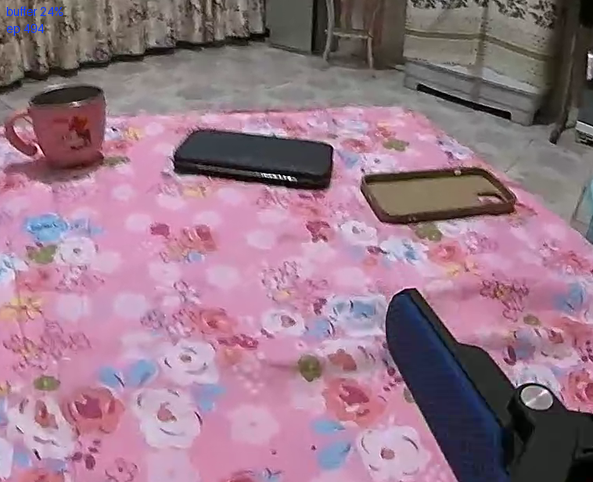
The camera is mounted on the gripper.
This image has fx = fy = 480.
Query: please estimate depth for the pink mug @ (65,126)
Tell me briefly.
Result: 40.5 cm or so.
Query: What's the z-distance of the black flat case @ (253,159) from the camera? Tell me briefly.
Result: Looks like 45.9 cm.
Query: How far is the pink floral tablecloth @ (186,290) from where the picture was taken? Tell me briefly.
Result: 31.3 cm from the camera.
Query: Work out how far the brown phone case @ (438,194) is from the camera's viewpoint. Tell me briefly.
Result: It's roughly 45.0 cm from the lens.
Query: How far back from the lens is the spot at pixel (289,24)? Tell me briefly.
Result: The depth is 287.7 cm.
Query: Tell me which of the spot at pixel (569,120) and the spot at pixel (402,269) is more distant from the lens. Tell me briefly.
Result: The spot at pixel (569,120) is the more distant one.
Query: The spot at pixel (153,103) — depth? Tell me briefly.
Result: About 196.7 cm.
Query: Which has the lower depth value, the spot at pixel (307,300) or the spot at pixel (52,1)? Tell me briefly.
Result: The spot at pixel (307,300), I think.
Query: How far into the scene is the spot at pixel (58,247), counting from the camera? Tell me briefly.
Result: Its depth is about 33.3 cm.
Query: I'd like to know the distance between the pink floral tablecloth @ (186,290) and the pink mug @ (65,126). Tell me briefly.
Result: Best guess: 21.9 cm.
